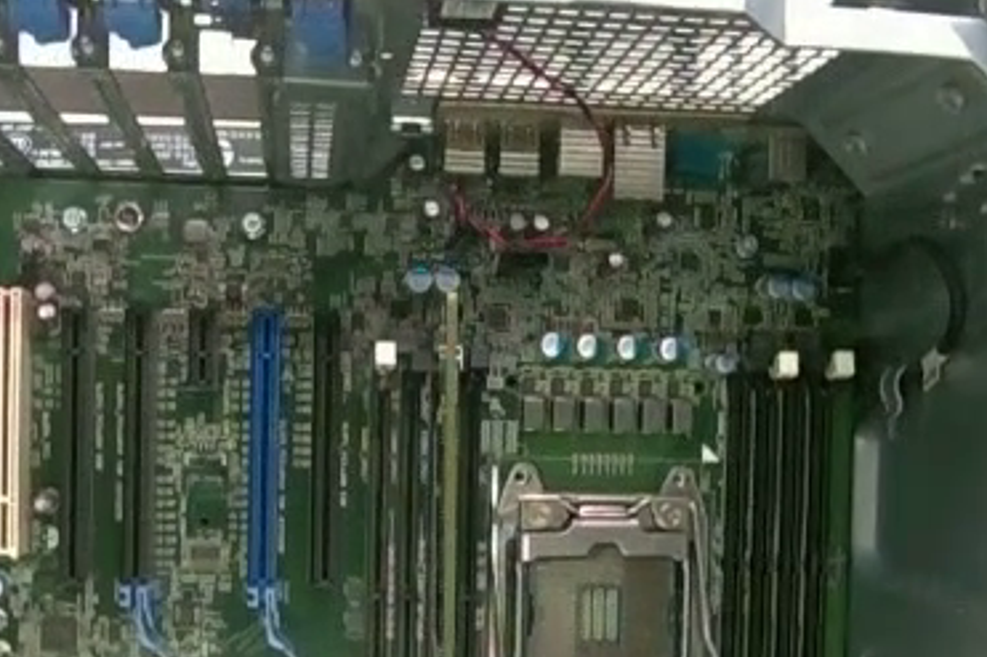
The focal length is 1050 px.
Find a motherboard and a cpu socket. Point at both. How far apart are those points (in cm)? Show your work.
Motherboard: at (328, 496), depth ≈ 34.9 cm
Cpu socket: at (599, 645), depth ≈ 36.1 cm
Offset in the image plane ≈ 10.6 cm
Depth offset = 36.1 − 34.9 = 1.2 cm
Total distance = √(offset in the image plane² + depth offset²) = √(10.6² + 1.2²) = 10.7 cm
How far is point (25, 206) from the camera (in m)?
0.343
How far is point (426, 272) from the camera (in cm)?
34.6
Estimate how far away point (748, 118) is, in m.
0.328
